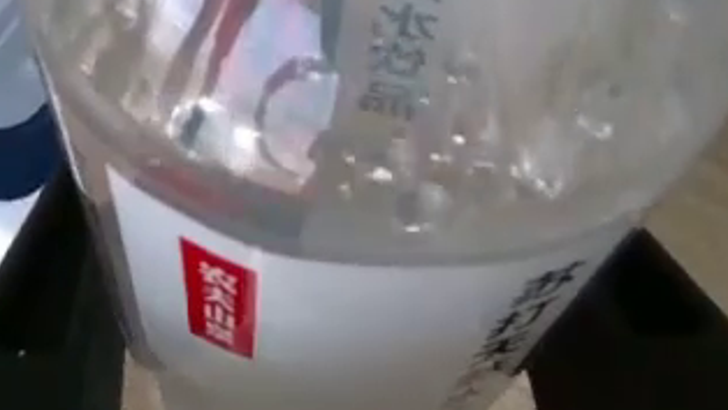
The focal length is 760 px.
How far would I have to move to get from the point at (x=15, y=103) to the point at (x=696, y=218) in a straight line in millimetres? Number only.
175
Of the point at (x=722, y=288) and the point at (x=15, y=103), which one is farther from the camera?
point at (x=722, y=288)
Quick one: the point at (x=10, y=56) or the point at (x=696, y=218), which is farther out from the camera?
point at (x=696, y=218)
